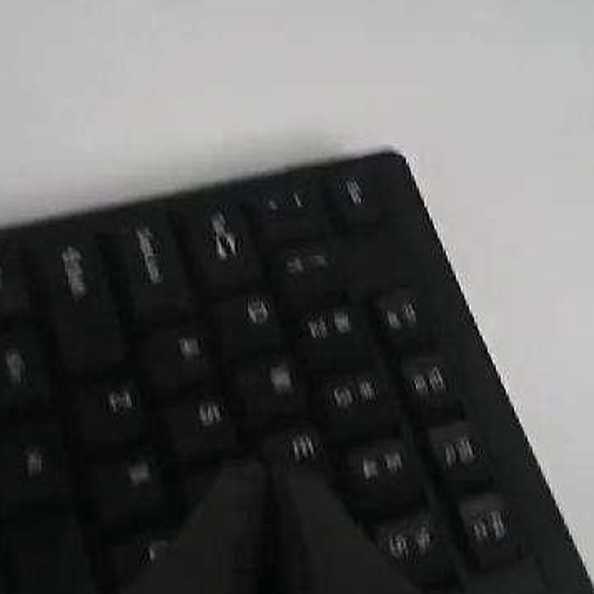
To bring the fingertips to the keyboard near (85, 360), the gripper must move 41 mm left, 0 mm up and 77 mm forward.
